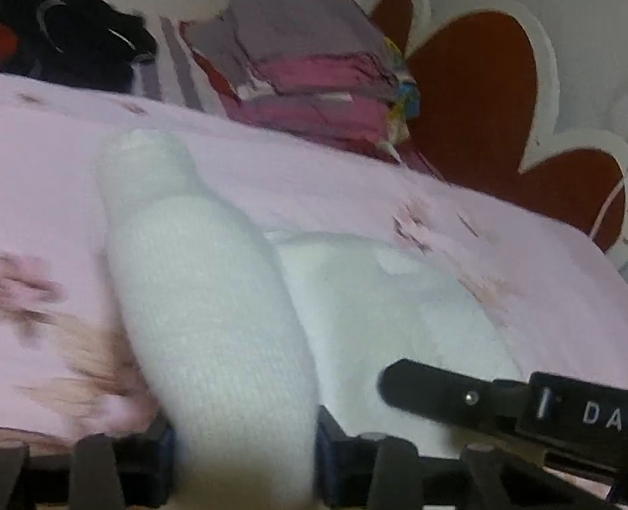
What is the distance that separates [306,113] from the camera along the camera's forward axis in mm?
1306

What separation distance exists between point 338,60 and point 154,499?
1407mm

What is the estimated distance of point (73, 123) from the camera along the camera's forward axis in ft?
1.24

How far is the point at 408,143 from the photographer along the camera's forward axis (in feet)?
5.20

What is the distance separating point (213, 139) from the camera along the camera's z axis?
0.46m

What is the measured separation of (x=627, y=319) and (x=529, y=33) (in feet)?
3.01

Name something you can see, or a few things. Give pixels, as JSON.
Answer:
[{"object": "white sock", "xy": [220, 324]}]

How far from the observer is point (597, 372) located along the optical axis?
0.55 metres

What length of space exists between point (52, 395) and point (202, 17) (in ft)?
6.03

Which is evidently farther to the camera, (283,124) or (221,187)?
(283,124)

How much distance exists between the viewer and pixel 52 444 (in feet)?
0.62

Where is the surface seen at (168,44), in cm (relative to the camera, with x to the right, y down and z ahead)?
(-43.4, -67.1, 141.0)

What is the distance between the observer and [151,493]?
100 mm

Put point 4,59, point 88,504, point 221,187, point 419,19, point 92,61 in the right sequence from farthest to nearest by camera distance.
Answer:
point 419,19 → point 92,61 → point 4,59 → point 221,187 → point 88,504

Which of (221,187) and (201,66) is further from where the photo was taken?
(201,66)

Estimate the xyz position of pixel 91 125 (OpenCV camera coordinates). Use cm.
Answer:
(-18.8, -11.6, 38.7)

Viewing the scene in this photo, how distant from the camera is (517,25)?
1292mm

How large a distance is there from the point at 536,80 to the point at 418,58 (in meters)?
0.49
